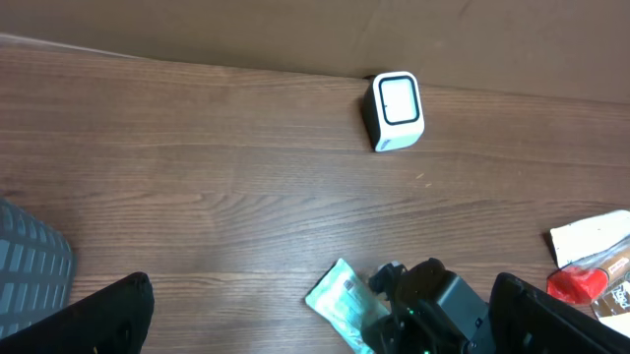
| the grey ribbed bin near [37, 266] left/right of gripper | Left |
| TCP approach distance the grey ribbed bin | 19.5 centimeters |
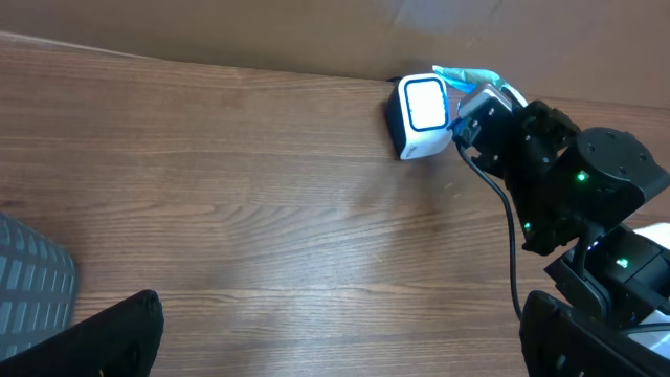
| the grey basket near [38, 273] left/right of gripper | Left |
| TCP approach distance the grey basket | 19.7 centimeters |
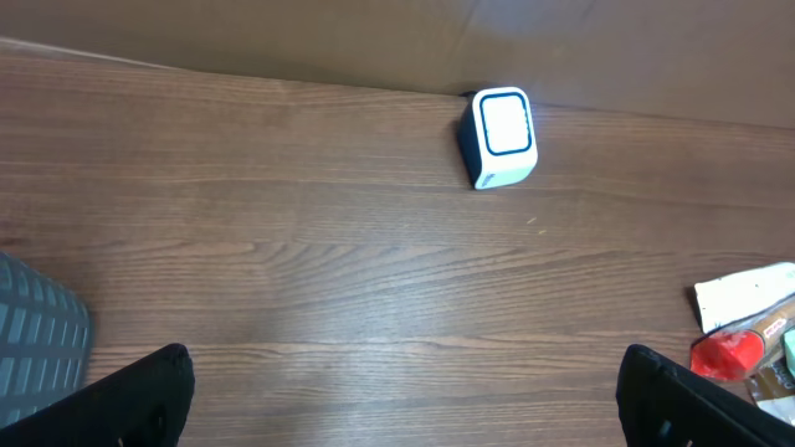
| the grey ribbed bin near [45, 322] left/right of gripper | Left |
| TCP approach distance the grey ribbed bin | 19.8 centimeters |
